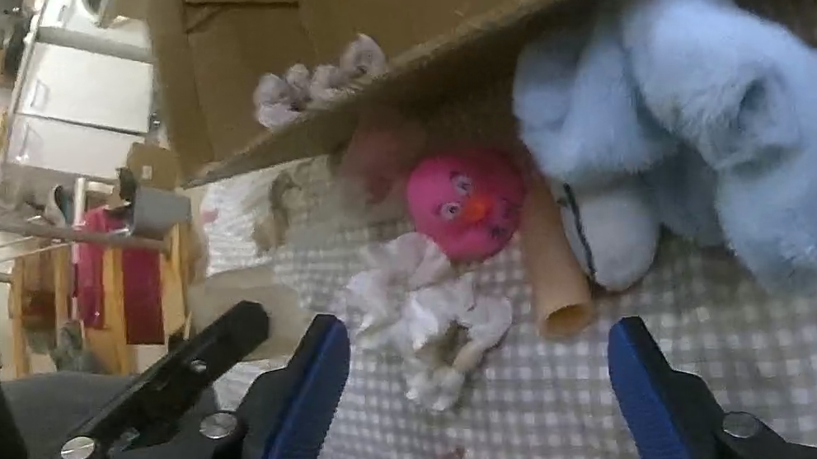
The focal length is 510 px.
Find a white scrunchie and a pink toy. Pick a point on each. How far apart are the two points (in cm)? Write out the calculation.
White scrunchie: pixel (434, 319), depth ≈ 16.2 cm
Pink toy: pixel (471, 203), depth ≈ 17.0 cm
Offset in the image plane ≈ 3.9 cm
Depth offset = 17.0 - 16.2 = 0.8 cm
Total distance = sqrt(offset in the image plane^2 + depth offset^2) = sqrt(3.9^2 + 0.8^2) = 4.0 cm
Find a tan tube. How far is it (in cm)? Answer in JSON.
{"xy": [558, 278], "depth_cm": 14.9}
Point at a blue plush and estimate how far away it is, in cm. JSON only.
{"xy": [715, 121], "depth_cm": 8.0}
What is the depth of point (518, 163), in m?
0.191
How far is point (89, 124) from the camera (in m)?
1.975
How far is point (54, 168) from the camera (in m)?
1.751
